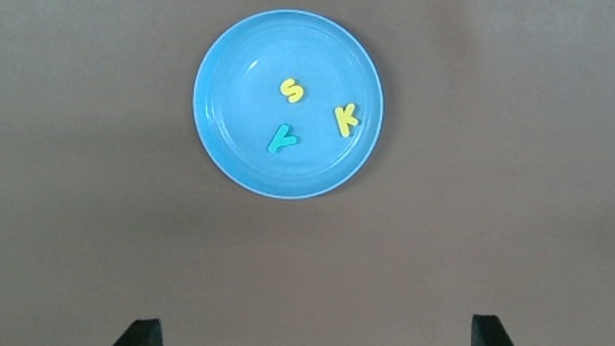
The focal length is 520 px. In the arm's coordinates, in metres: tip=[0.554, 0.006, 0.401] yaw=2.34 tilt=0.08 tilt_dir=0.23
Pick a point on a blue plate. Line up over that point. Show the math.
Blue plate: at (281, 80)
Going straight down, the gripper lands at: (359, 127)
Error right in the picture: about -0.082 m
Error up in the picture: about 0.053 m
Picture right, in the arm's axes = (cos(yaw), sin(yaw)) = (cos(2.34), sin(2.34)) = (-0.696, 0.718)
Picture up, in the arm's axes = (-sin(yaw), cos(yaw)) = (-0.718, -0.696)
Move = error right * picture right + error up * picture up = -0.082 * (-0.696, 0.718) + 0.053 * (-0.718, -0.696) = (0.019, -0.096) m
Target = tip + move = (0.554, 0.006) + (0.019, -0.096) = (0.573, -0.090) m
Distance to move = sqrt(0.019^2 + (-0.096)^2) = 0.098 m
Lined up to begin with (within 0.02 m)? 0.098 >= 0.02, so no
